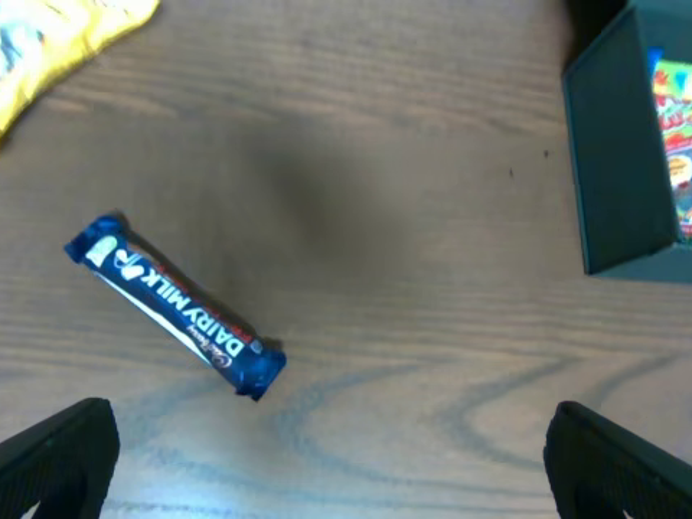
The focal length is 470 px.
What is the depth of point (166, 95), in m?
0.337
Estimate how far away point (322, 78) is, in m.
0.362
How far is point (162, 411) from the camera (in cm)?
28.0
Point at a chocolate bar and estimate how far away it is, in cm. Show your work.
Position in the image: (108, 247)
Opposite edges: (85, 230), (271, 381)
Span in pixels = √((271 - 85)² + (381 - 230)²) = 240 px
True span ≈ 14.5 cm
Distance = focal length · true span / span in pixels = 470 · 14.5 / 240 = 28.4 cm
